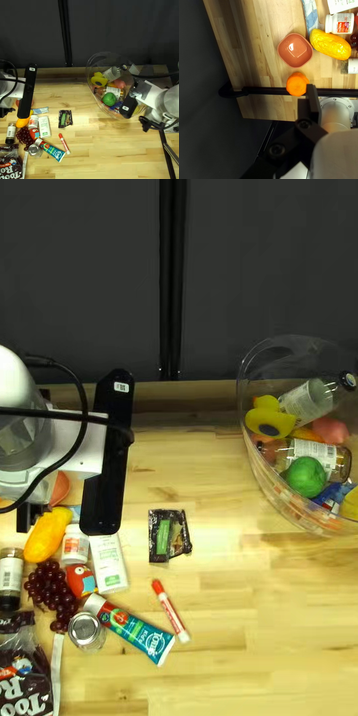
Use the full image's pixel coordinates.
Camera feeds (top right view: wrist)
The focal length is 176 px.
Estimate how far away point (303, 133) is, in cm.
9.6
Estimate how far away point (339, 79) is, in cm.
55.2
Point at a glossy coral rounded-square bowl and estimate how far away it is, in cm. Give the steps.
Location: (296, 49)
Edges: (283, 38), (307, 62)
Size in pixels = √((307 − 283)² + (62 − 38)²) = 34 px
True size ≈ 9.6 cm
Distance from the camera = focal length × true size ÷ size in pixels = 176 × 9.6 ÷ 34 = 49.7 cm
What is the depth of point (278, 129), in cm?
108.3
